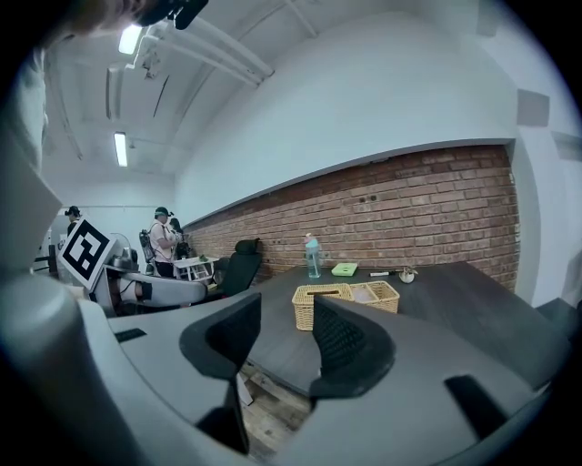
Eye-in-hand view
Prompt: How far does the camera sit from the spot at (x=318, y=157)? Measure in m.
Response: 0.844

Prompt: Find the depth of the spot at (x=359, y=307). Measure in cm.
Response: 7.7

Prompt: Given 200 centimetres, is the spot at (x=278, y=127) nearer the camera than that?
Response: Yes.

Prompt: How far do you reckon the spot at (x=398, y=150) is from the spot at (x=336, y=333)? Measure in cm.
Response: 91.5

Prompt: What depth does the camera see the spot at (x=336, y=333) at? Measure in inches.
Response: 2.9

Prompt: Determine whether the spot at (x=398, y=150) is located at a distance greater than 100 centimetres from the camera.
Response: No.

